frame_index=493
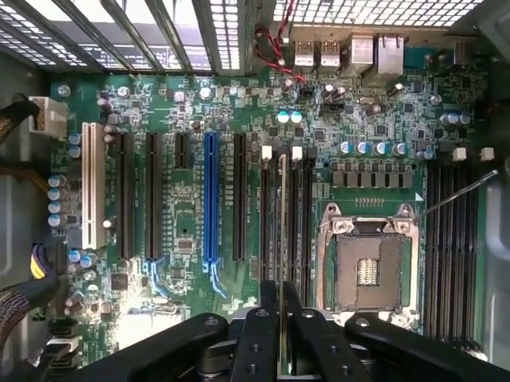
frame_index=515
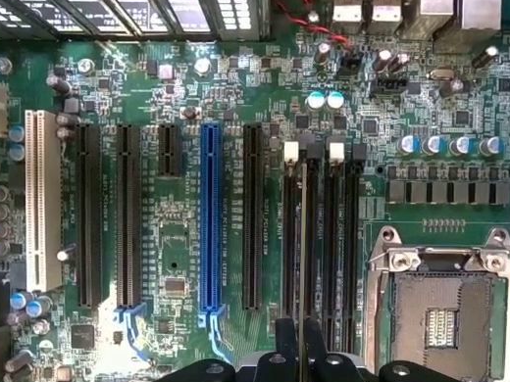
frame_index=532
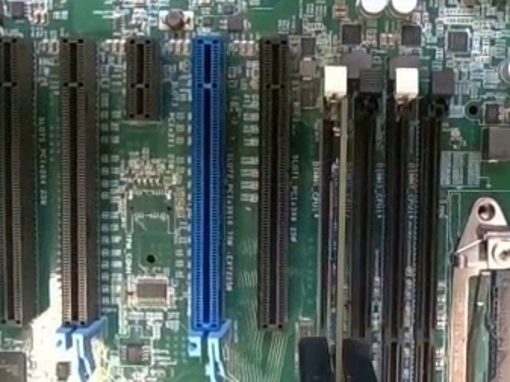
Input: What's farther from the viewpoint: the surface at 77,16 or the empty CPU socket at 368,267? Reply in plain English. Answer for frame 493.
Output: Between the surface at 77,16 and the empty CPU socket at 368,267, the one lying at greater depth is the empty CPU socket at 368,267.
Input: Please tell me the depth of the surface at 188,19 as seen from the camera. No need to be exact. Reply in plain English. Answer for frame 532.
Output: The surface at 188,19 appears at a camera distance of 19 cm.
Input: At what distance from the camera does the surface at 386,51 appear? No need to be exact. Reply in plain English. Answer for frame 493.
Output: Seen from the camera, the surface at 386,51 lies at a depth of 20 cm.
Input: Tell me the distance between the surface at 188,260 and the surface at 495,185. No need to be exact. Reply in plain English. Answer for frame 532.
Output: The vector from the surface at 188,260 to the surface at 495,185 has a length of 10 cm.
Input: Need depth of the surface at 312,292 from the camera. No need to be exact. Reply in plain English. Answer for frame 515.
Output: Measured from the camera, the surface at 312,292 is 19 cm away.
